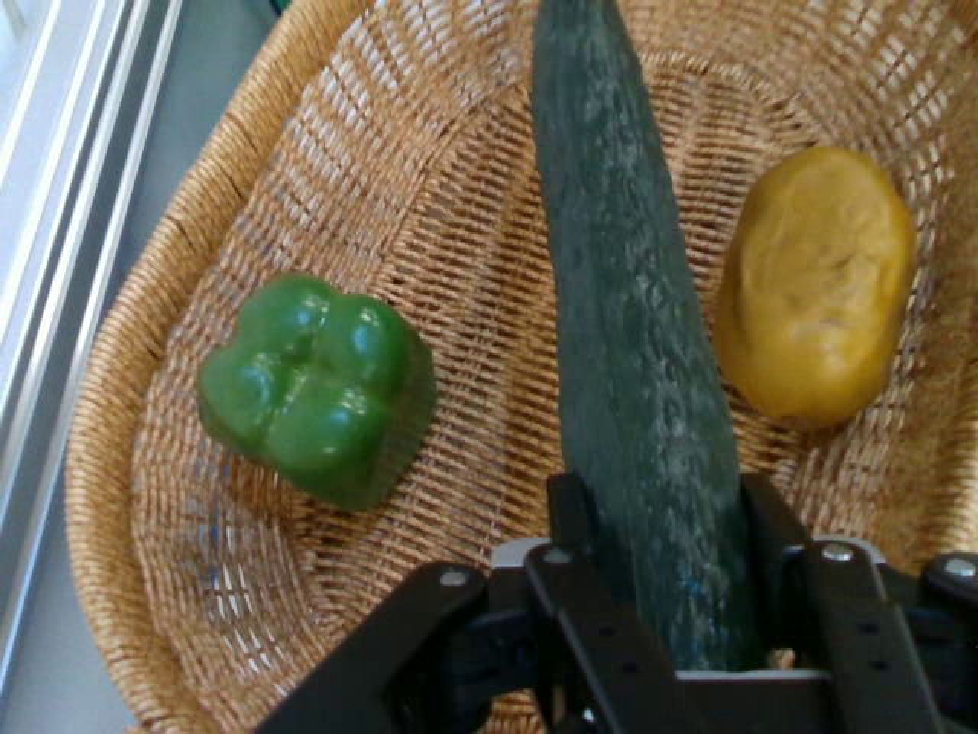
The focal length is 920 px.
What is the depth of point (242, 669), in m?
0.297
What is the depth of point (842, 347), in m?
0.263
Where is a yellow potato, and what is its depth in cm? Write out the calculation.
Pixel: (816, 286)
Opposite edges: (780, 422), (848, 151)
Size in pixels = √((848 − 780)² + (422 − 151)²) = 279 px
True size ≈ 8.6 cm
Distance = focal length × true size ÷ size in pixels = 920 × 8.6 ÷ 279 = 28.4 cm
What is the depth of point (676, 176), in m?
0.357
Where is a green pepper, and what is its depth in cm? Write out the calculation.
Pixel: (318, 390)
Opposite edges: (272, 468), (373, 299)
Size in pixels = √((373 − 272)² + (468 − 299)²) = 197 px
True size ≈ 5.8 cm
Distance = focal length × true size ÷ size in pixels = 920 × 5.8 ÷ 197 = 27.1 cm
